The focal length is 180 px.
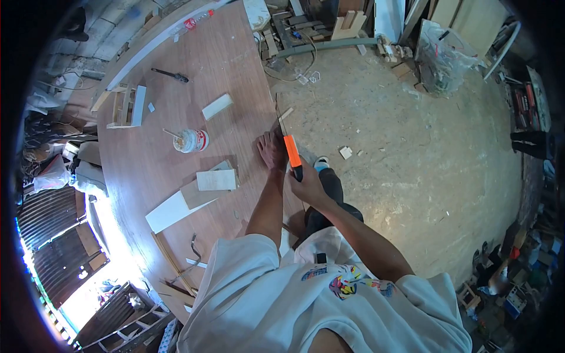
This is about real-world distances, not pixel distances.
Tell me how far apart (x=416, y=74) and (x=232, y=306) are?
1865mm

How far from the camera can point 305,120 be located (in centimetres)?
128.7

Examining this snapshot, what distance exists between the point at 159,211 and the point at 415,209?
193.8 centimetres

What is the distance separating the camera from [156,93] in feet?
1.93

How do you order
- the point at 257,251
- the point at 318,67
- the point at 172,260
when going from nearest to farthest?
the point at 257,251 → the point at 172,260 → the point at 318,67

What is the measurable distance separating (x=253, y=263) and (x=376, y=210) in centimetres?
139.8

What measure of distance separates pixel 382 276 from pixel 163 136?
3.026ft

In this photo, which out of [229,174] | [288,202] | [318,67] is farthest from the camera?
[318,67]

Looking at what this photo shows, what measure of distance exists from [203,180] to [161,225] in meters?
0.41

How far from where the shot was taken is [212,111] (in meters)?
0.57

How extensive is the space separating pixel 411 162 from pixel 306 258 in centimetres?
135.4

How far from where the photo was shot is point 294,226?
64.6 cm

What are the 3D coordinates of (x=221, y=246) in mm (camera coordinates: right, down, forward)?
(-123, 111, 286)

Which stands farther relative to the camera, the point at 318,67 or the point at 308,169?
the point at 318,67

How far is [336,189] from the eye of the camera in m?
0.82

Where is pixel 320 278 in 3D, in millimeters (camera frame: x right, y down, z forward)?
(47, 160, 270)

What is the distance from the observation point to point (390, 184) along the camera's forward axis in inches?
53.44

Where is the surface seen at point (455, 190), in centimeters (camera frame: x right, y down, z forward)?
(174.9, 8.6, 135.1)

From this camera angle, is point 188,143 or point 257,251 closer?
point 257,251

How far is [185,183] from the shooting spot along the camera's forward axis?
654 mm

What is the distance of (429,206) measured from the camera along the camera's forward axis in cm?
139.8

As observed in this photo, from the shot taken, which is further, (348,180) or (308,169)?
(348,180)

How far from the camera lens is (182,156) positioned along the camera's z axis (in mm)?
635
